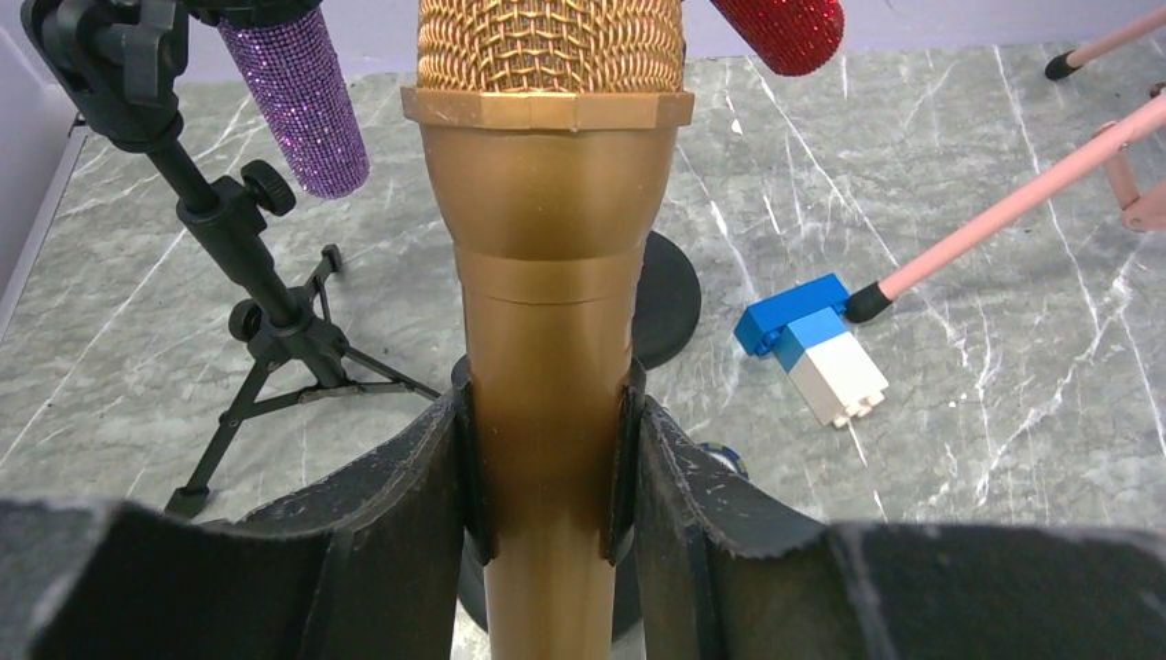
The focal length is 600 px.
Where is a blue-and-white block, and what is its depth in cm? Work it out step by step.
Pixel: (839, 381)
Opposite edges: (798, 319), (862, 415)
Apparent span = √((862 − 798)² + (415 − 319)²) = 115 px
Real span ≈ 6.4 cm
Distance = focal length × real span / apparent span = 600 × 6.4 / 115 = 33.4 cm
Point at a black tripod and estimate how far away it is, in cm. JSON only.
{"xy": [110, 44], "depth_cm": 15.0}
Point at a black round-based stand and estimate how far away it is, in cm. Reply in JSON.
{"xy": [666, 316], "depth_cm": 36.9}
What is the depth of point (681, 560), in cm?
6.3
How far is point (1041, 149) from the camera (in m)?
0.481
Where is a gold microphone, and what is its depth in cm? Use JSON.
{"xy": [547, 102], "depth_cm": 8.1}
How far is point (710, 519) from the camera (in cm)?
7.4
